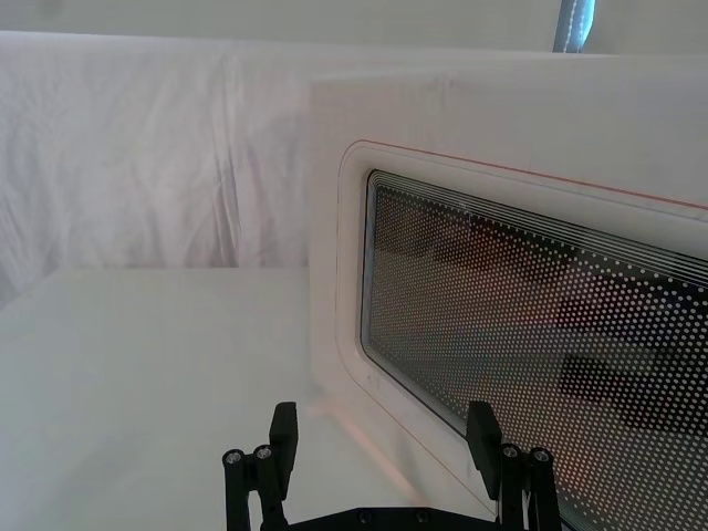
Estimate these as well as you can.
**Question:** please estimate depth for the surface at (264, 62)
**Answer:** Close to 23.6 in.

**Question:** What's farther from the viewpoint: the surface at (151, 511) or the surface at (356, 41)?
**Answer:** The surface at (356, 41), I'd say.

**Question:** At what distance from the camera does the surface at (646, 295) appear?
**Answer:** I'd estimate 5.8 in.

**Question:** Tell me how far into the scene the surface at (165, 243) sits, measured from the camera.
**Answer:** I'd estimate 26.4 in.

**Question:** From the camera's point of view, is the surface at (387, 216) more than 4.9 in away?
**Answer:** yes

